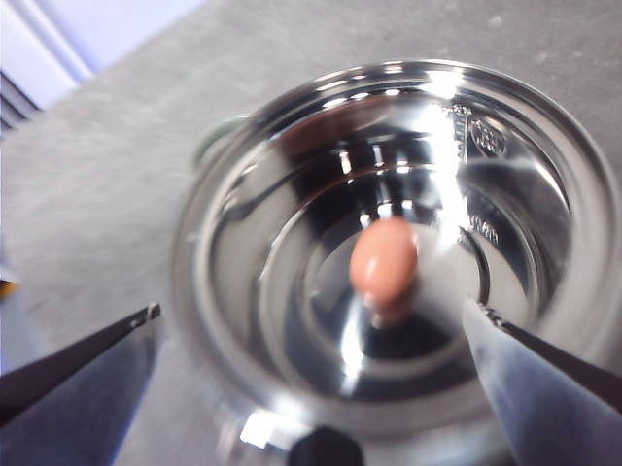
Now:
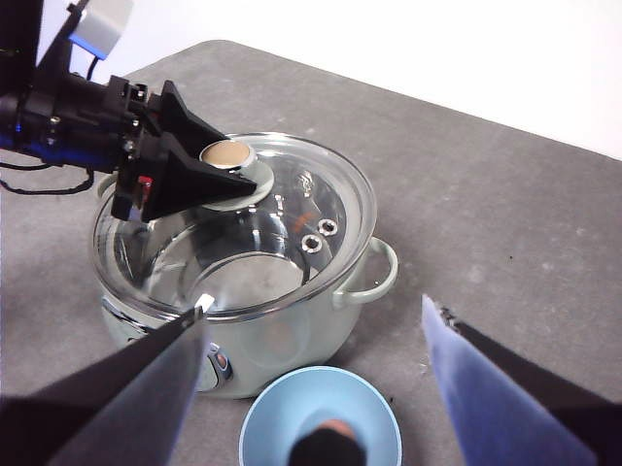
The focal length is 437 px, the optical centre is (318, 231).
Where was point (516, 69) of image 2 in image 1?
out of view
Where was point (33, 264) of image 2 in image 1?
[155, 222]
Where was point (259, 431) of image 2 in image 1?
out of view
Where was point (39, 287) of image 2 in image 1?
[160, 253]
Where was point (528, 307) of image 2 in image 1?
out of view
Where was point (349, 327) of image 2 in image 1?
hidden
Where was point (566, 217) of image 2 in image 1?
out of view
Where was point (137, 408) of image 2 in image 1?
on the gripper
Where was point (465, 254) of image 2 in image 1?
out of view
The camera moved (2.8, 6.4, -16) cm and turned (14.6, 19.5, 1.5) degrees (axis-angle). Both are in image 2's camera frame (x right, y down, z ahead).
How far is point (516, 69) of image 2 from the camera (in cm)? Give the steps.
In image 1: out of view, so can't triangulate
Estimated depth ≈ 69.5 cm
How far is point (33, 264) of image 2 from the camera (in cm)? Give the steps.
In image 1: (155, 222)
Lens distortion: small
Corrected for the turn = (155, 222) rotated by (-14.6, -19.5, -1.5) degrees = (-57, 355)
Shift in y = 355 − 264 = 91 px
Pixels from centre = 355 − 231 = 124 px
Depth = (focal length × move down − pixels from centre × move ahead) / shift = (437 × 6.4 − 124 × (-16)) / 91 = (2796.8 − (-1984)) / 91 = 4780.8 / 91 = 52.5 cm
